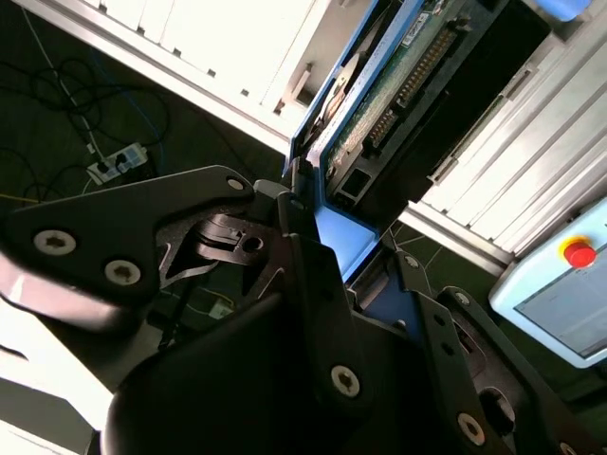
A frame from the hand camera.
From where this photo was taken, how far away is the spot at pixel (271,435)? (Unit: millimeters) -> 60 millimetres
Distance of the spot at pixel (27,33) from the lens? (Unit: millimeters) -> 1133 millimetres
What distance is the spot at pixel (33,188) from the camera at? (Unit: millimeters) -> 1388 millimetres
For the log: distance between the spot at pixel (137,175) and the spot at pixel (33,188)? (Unit: millimeters) -> 418 millimetres
Estimate, in the real 3D scene, the distance from the spot at pixel (152,276) to the spot at pixel (271,435). (Unit: millimeters) -> 35 millimetres
What's the distance to the spot at pixel (513,349) from the camera position? (Unit: millimeters) -> 108 millimetres
